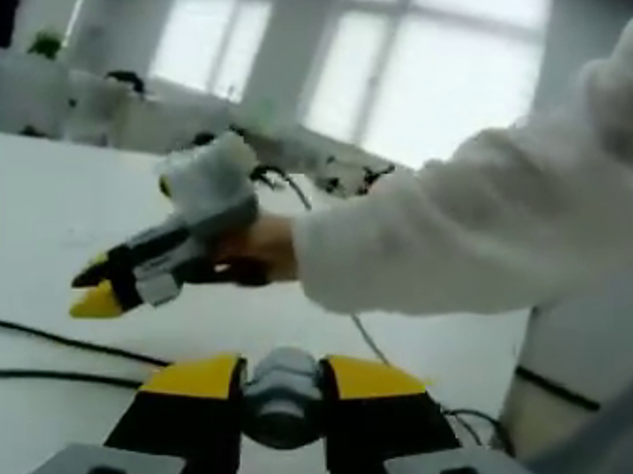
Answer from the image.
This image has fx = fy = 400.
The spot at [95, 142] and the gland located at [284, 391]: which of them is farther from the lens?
the spot at [95, 142]

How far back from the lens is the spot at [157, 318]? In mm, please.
445 millimetres

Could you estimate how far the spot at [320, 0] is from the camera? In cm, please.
278 centimetres

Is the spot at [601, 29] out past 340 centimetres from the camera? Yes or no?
no

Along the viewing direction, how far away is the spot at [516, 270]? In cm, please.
25 centimetres

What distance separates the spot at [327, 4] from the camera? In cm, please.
275 centimetres

